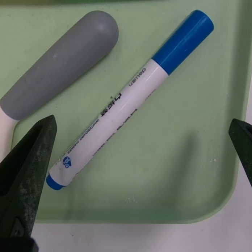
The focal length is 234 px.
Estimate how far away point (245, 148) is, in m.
0.11
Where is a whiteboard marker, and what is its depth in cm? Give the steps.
Pixel: (128, 101)
Endpoints: (49, 186), (207, 16)
Apparent size = √((207 - 49)² + (186 - 16)²) = 232 px
Physical size ≈ 14.6 cm
Depth = focal length · physical size / apparent size = 234 · 14.6 / 232 = 14.7 cm
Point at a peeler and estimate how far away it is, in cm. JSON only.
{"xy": [54, 72], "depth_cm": 13.8}
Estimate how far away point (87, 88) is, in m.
0.16
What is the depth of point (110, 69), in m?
0.15
